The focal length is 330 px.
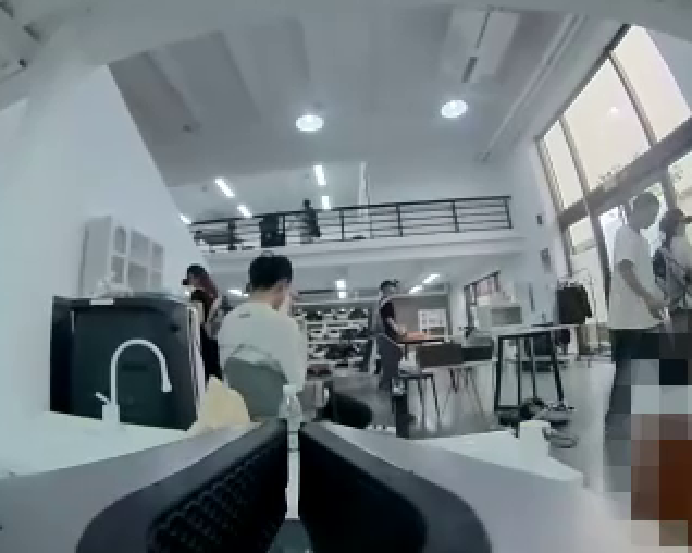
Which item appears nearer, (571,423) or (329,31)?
(571,423)

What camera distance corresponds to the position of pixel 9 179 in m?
0.95

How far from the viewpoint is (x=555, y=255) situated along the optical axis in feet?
18.08

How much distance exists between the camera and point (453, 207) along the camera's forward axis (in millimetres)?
6667

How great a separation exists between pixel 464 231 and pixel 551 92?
304.6 centimetres

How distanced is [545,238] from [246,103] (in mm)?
6021

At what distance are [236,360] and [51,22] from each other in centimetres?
219.0

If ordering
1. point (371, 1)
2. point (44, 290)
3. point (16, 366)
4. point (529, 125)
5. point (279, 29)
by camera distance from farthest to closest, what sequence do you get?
point (529, 125) → point (279, 29) → point (371, 1) → point (44, 290) → point (16, 366)

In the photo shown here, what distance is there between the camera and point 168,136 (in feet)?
18.23

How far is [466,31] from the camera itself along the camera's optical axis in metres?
4.33

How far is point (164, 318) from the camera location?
4.530 ft

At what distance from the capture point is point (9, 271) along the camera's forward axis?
3.028 feet

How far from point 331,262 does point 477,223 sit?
3.19 m

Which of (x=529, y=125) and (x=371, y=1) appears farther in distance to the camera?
(x=529, y=125)

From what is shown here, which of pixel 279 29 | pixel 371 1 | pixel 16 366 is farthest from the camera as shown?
pixel 279 29

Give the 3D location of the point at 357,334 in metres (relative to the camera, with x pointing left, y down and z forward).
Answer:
(-0.244, 1.130, 6.427)

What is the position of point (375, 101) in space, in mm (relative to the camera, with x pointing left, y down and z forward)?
(-628, -3302, 5789)

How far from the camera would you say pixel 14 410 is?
0.87 metres

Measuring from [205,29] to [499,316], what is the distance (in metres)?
3.03

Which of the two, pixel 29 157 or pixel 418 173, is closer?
pixel 29 157

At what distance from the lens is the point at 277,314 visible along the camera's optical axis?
129.6 cm

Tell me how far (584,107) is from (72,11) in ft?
21.53

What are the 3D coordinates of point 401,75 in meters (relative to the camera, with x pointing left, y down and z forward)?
(-1.075, -3.547, 5.292)
